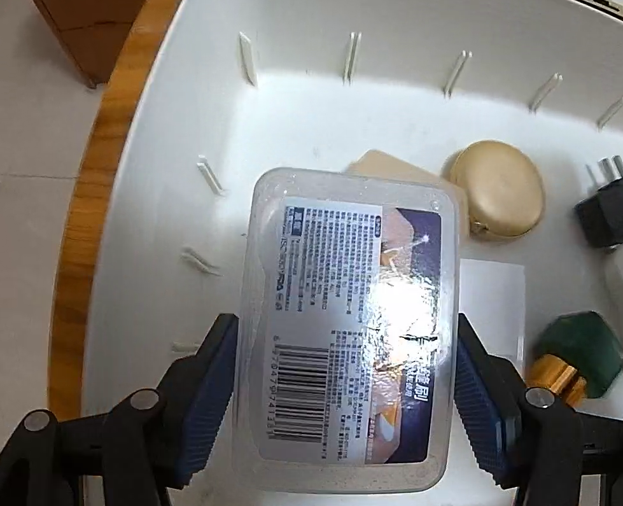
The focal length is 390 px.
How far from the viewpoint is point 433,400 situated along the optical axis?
9.2 centimetres

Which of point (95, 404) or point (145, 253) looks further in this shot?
point (145, 253)

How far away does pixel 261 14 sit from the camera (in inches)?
6.19

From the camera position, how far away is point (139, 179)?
0.333ft

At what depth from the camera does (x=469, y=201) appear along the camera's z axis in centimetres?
16.9

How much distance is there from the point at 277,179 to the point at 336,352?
0.046m

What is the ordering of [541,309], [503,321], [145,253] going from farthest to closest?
[541,309]
[503,321]
[145,253]

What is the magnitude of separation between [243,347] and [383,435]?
0.042 metres

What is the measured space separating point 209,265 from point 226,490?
10.3cm

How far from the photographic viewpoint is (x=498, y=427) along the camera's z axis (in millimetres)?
69

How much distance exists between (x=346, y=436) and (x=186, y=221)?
9.5 centimetres

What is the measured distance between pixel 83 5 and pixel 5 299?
745mm

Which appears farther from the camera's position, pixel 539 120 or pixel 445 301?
pixel 539 120

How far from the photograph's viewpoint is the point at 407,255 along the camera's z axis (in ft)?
0.317

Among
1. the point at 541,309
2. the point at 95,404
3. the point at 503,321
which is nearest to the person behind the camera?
the point at 95,404

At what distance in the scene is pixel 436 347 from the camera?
9.4 centimetres

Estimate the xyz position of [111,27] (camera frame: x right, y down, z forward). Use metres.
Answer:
(-0.472, -0.503, 0.703)

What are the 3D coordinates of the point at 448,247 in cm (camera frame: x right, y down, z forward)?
(3.6, -0.1, 9.8)

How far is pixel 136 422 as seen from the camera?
70mm

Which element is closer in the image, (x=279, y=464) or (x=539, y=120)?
(x=279, y=464)

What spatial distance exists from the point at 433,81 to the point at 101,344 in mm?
198

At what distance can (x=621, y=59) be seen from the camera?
5.63 inches

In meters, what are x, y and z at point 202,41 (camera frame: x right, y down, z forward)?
(-0.043, -0.078, 0.127)
